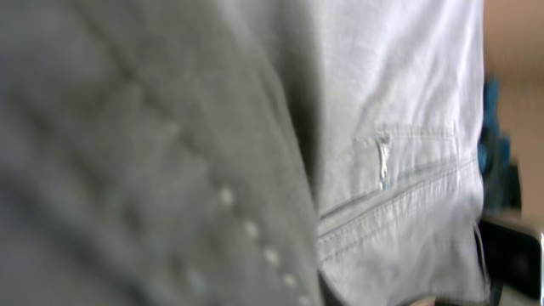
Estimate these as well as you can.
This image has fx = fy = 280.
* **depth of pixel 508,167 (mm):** 462
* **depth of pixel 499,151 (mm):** 453
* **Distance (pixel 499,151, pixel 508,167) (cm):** 3.6
